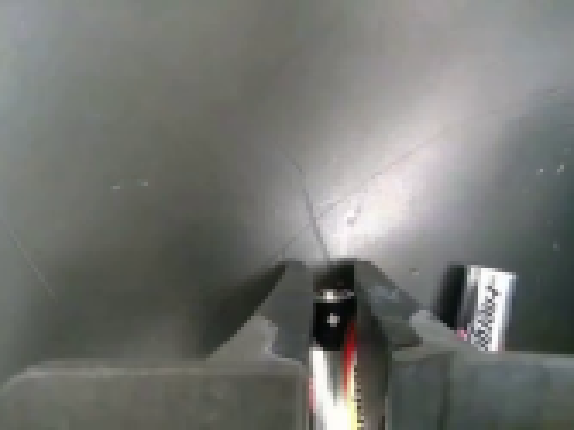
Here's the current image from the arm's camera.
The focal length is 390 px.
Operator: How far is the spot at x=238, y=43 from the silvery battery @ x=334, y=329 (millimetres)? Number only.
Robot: 77
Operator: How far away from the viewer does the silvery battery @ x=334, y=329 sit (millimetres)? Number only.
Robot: 94
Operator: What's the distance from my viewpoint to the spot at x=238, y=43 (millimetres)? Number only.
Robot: 101
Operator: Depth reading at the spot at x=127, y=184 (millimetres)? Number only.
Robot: 98
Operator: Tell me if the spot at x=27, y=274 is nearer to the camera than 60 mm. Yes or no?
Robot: No
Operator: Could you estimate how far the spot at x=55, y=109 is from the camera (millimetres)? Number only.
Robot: 94
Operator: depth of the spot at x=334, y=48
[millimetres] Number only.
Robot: 105
